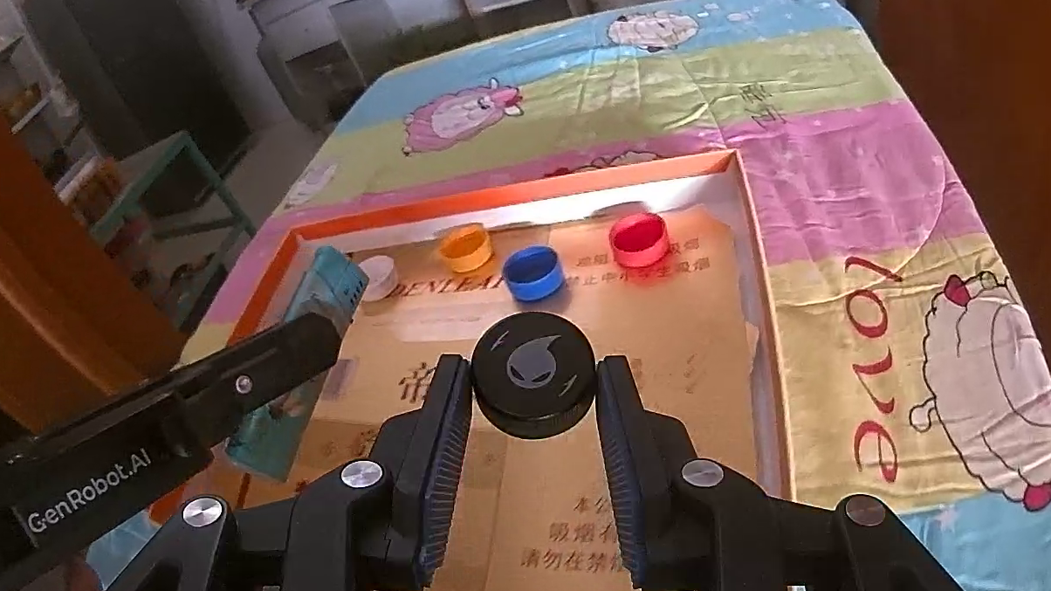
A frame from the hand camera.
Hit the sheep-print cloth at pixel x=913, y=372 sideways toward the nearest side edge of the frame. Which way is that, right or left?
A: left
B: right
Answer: B
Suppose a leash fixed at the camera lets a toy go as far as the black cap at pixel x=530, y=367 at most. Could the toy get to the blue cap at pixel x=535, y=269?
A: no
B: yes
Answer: A
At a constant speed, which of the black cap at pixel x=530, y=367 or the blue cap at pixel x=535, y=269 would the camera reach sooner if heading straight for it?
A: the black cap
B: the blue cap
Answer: A
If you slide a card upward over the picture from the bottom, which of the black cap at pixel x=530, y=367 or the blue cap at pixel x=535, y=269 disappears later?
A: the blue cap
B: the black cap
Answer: A
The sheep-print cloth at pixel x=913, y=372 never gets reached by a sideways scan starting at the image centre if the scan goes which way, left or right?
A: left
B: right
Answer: A
